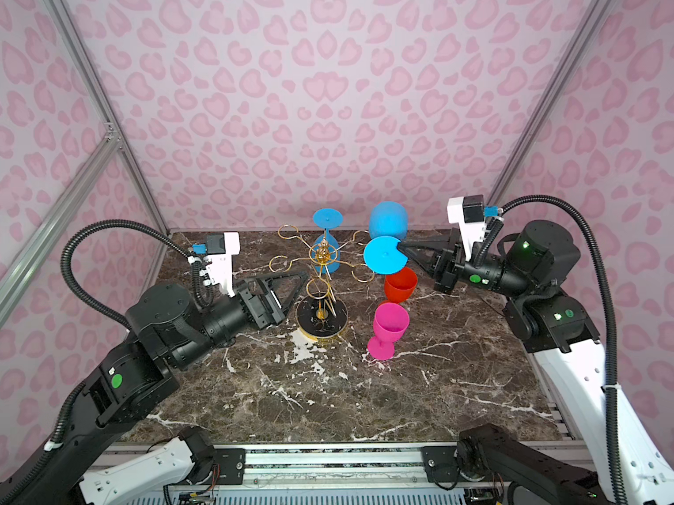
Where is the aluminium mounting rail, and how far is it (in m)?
(316, 465), 0.762 m
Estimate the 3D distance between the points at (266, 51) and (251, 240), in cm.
59.8
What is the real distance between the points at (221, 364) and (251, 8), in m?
0.886
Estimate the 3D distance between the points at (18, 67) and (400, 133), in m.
0.918
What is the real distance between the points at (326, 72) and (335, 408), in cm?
86.3
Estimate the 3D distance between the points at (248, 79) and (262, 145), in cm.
19.1
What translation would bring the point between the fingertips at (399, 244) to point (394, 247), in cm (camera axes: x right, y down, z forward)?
-0.7, 0.6, 0.3
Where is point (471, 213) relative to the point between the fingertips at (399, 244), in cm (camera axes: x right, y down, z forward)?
7.7, -4.0, -9.1
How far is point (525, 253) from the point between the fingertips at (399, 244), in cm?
18.1
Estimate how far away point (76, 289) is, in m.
0.386
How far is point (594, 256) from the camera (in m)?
0.456
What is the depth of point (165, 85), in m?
0.874
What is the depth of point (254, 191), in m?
1.136
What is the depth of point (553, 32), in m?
0.788
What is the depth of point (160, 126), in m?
0.959
